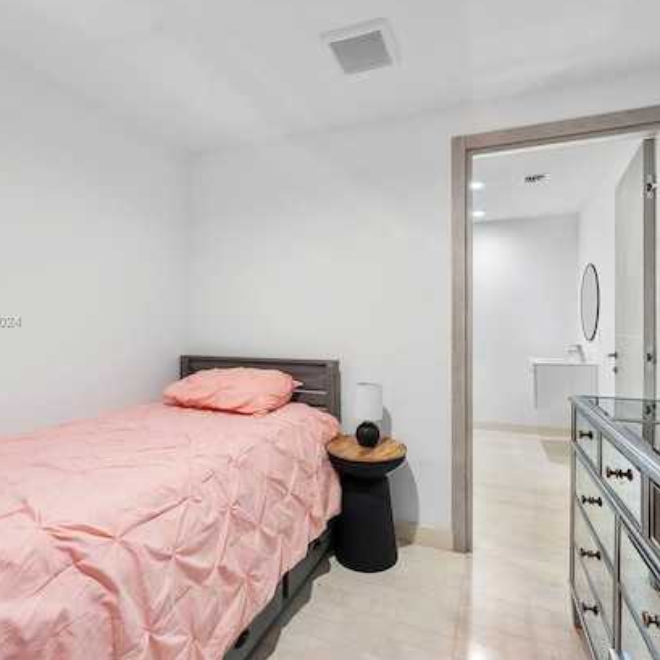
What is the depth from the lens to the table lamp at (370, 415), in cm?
223.0
